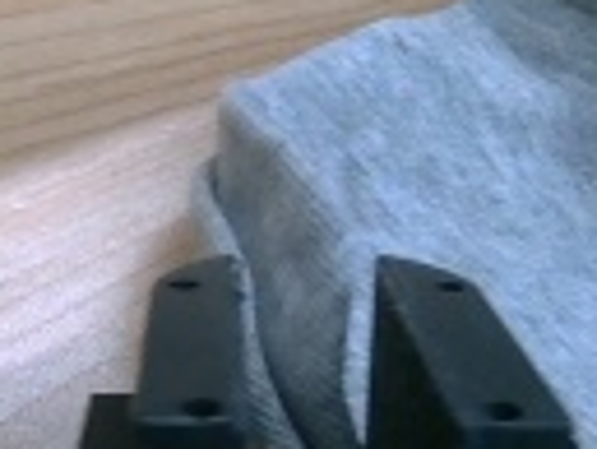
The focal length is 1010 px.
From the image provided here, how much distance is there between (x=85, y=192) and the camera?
0.141 meters

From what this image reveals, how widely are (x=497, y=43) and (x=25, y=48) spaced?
0.256 feet

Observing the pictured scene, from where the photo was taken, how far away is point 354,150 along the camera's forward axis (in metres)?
0.143

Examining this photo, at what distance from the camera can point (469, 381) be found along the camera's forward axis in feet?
0.259

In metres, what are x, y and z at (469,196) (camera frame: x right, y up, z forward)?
(0.024, 0.004, 0.150)

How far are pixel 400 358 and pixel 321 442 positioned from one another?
1.9 centimetres

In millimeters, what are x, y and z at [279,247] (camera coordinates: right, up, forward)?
(-3, -3, 120)

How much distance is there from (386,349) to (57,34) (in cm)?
9.1

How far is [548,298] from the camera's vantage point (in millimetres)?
145

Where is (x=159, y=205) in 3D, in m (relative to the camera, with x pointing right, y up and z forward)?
(-0.020, 0.003, 0.144)

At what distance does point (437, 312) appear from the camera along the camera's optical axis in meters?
0.090

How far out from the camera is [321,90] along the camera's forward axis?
147 millimetres

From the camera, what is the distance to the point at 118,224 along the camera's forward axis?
0.140 m

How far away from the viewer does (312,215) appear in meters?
0.120

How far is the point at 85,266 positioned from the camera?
0.133m

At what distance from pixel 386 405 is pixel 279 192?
41 mm

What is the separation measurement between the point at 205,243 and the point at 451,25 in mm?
66
